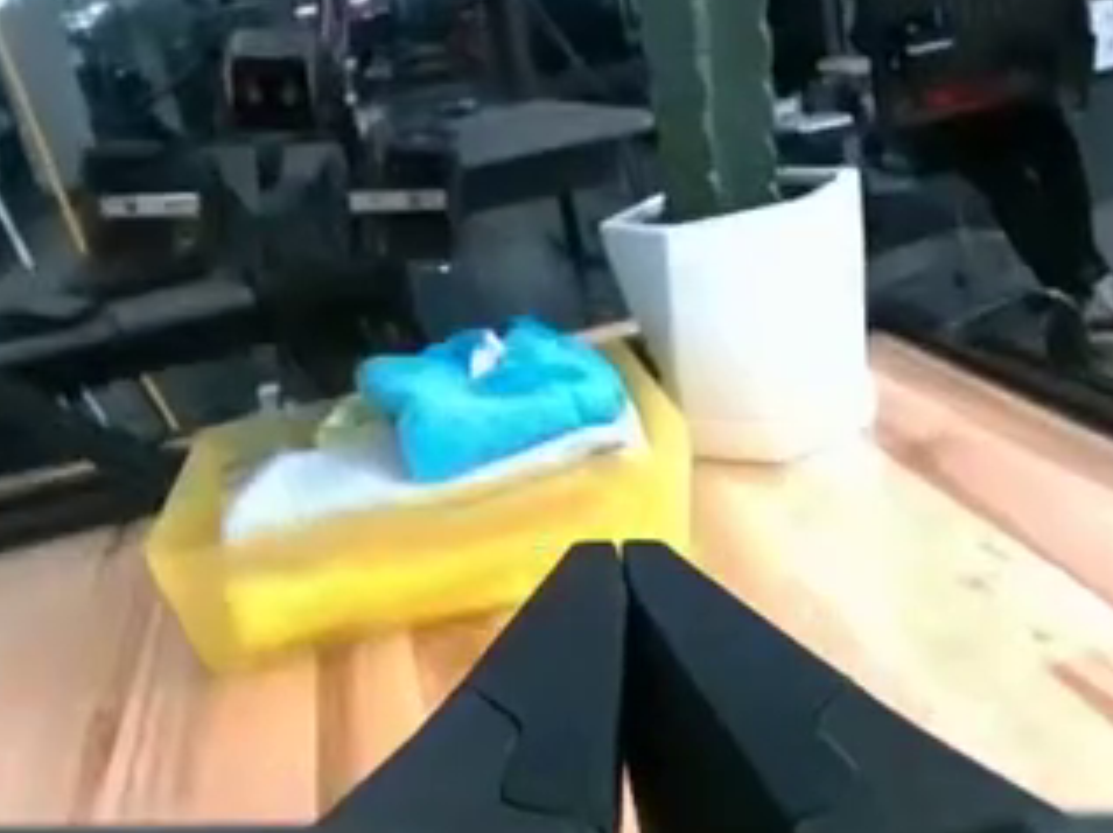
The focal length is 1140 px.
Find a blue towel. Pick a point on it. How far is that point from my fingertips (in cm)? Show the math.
Where the fingertips would meet: at (630, 586), depth ≈ 10.9 cm
Blue towel: at (551, 390), depth ≈ 53.7 cm
Forward = object depth − fingertip depth = 53.7 − 10.9 = 42.8 cm
Right of the fingertips ≈ 0.4 cm
Down from the fingertips ≈ -2.0 cm
Distance = √(forward² + right² + down²) = √(42.8² + 0.4² + (-2.0)²) = 42.8 cm
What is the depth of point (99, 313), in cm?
114.1
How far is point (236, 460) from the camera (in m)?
0.653
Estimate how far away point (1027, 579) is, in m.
0.472
